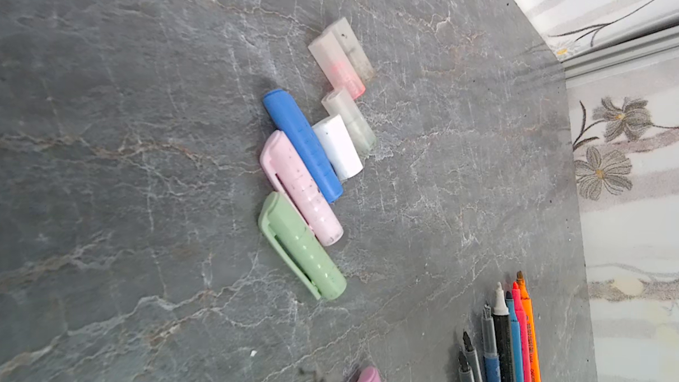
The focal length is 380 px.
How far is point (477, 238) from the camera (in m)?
0.336
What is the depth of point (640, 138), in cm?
70.4
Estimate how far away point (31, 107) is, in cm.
11.1
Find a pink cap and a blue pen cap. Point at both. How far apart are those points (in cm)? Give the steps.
Pink cap: pixel (283, 165), depth ≈ 17.0 cm
Blue pen cap: pixel (279, 102), depth ≈ 17.2 cm
Gap in the image plane ≈ 2.7 cm
Depth gap = 17.2 − 17.0 = 0.2 cm
Distance = √(gap in the image plane² + depth gap²) = √(2.7² + 0.2²) = 2.7 cm
